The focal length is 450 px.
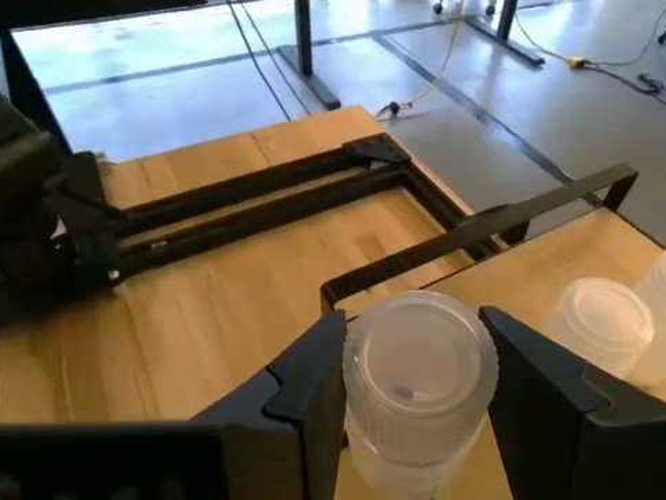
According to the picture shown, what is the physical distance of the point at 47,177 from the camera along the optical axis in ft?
1.142

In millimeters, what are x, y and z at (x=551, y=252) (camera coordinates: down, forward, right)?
(1, 241, 122)

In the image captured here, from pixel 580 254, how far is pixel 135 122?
2273 millimetres

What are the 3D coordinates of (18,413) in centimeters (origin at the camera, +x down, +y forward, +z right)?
(11.7, 34.1, -22.5)

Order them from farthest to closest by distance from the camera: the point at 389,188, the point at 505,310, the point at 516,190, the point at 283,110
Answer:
1. the point at 283,110
2. the point at 516,190
3. the point at 389,188
4. the point at 505,310

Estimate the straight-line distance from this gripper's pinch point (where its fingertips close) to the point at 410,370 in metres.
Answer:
0.016

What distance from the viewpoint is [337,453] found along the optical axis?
8.9 centimetres

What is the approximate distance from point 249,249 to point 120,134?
1.939 metres

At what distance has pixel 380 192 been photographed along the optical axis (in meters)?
0.508

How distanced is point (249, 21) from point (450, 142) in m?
1.693

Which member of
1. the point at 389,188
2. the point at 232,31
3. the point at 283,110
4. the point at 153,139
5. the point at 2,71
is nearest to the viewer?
the point at 389,188

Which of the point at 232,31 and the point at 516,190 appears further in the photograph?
the point at 232,31

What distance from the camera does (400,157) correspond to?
0.516 meters

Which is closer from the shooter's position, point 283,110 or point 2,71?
point 2,71

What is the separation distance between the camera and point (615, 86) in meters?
2.442

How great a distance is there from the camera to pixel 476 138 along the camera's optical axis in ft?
6.846

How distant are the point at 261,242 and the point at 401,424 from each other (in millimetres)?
378

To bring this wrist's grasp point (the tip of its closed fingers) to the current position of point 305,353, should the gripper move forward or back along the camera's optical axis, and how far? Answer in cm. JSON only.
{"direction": "back", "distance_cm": 2.7}

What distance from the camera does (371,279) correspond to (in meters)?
0.189

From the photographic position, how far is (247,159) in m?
0.553

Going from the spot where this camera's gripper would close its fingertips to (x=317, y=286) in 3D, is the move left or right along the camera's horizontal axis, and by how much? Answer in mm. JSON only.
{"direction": "left", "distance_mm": 34}

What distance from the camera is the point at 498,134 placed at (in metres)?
2.114

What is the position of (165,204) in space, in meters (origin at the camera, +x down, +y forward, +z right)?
(-0.046, 0.471, -0.168)

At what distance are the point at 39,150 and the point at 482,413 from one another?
0.360 metres

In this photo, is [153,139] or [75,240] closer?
[75,240]

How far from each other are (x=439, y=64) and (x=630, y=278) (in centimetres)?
267.7

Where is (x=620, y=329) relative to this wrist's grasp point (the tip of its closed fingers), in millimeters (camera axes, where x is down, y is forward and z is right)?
(8, 34, 76)
